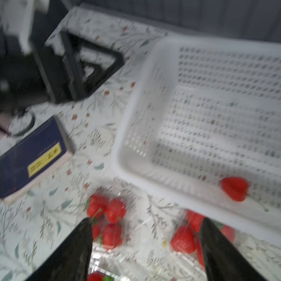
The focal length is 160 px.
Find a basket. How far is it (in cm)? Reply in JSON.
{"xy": [136, 107], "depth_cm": 27.0}
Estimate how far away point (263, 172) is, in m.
0.29
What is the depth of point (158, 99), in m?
0.32
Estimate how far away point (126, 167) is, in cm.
25.2
